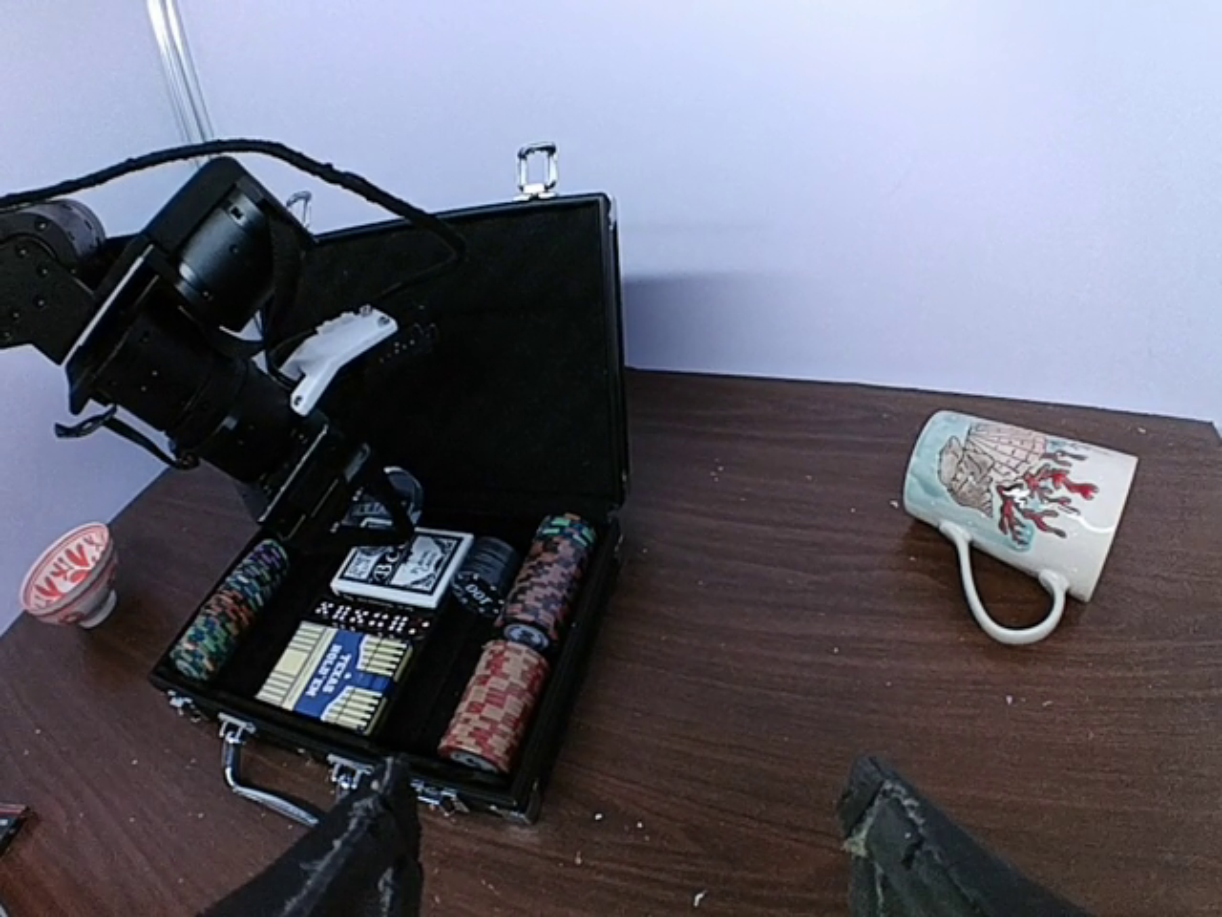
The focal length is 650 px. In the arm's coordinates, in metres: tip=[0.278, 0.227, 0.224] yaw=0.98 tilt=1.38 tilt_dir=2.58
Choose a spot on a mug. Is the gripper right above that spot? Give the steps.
Mug: at (1028, 497)
Spot straight below the gripper: below the image
Error right in the image ≈ 0.212 m
Error up in the image ≈ 0.205 m
Image right, in the arm's axes = (cos(yaw), sin(yaw)) = (cos(0.98), sin(0.98)) = (0.557, 0.830)
Image up, in the arm's axes = (-sin(yaw), cos(yaw)) = (-0.830, 0.557)
Move = error right × image right + error up × image up = 0.212 × (0.557, 0.830) + 0.205 × (-0.830, 0.557) = (-0.052, 0.290) m
Target = tip + move = (0.278, 0.227) + (-0.052, 0.290) = (0.226, 0.517) m
Length of the move = √((-0.052)² + 0.290²) = 0.295 m
Lined up (within 0.02 m)? 0.295 ≥ 0.02, so no
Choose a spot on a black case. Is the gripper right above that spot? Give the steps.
Black case: at (506, 421)
Spot straight below the gripper: below the image
Error right in the image ≈ -0.101 m
Error up in the image ≈ 0.333 m
Image right, in the arm's axes = (cos(yaw), sin(yaw)) = (cos(0.98), sin(0.98)) = (0.557, 0.830)
Image up, in the arm's axes = (-sin(yaw), cos(yaw)) = (-0.830, 0.557)
Move = error right × image right + error up × image up = -0.101 × (0.557, 0.830) + 0.333 × (-0.830, 0.557) = (-0.333, 0.102) m
Target = tip + move = (0.278, 0.227) + (-0.333, 0.102) = (-0.055, 0.329) m
Length of the move = √((-0.333)² + 0.102²) = 0.348 m
Lined up (within 0.02 m)? 0.348 ≥ 0.02, so no
